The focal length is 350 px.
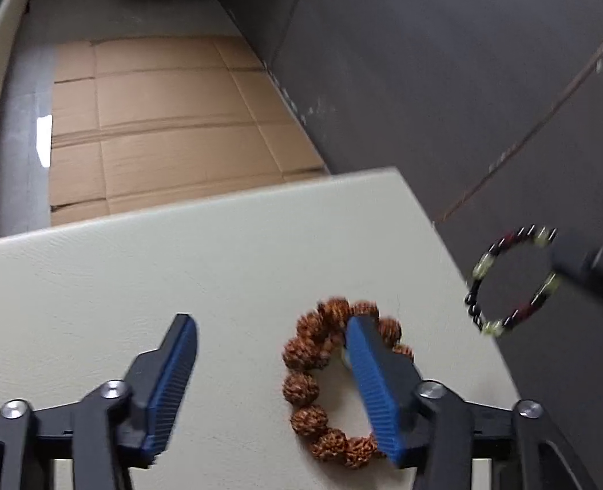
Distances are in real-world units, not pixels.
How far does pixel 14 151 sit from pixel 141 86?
40.3cm

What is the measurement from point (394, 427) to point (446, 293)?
19.7 centimetres

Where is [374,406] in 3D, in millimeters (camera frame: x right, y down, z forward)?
(20, 43, 86)

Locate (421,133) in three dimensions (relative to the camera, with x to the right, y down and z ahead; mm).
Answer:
(244, -219, 655)

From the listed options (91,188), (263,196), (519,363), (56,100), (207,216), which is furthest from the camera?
(56,100)

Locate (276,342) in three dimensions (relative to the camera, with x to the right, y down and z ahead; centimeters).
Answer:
(-1.3, 5.3, 18.6)

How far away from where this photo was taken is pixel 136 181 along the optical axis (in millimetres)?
695

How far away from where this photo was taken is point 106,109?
2.480ft

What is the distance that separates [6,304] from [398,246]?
0.832ft

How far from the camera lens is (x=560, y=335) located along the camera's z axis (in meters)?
0.48

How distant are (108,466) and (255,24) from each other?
1.30 meters

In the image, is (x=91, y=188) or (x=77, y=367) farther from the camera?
(x=91, y=188)

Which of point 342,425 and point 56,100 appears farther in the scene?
point 56,100

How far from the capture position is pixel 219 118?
882 mm

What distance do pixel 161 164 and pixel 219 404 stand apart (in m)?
0.70

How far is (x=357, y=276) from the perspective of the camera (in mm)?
226

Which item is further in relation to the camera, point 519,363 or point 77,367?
point 519,363

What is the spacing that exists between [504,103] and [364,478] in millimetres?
577

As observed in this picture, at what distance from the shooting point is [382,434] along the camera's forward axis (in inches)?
3.01

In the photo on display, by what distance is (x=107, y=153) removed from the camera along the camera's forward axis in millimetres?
699

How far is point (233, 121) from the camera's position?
89.2cm

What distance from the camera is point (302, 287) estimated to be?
208 mm

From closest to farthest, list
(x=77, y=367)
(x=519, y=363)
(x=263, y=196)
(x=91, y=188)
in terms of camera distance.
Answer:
1. (x=77, y=367)
2. (x=263, y=196)
3. (x=519, y=363)
4. (x=91, y=188)
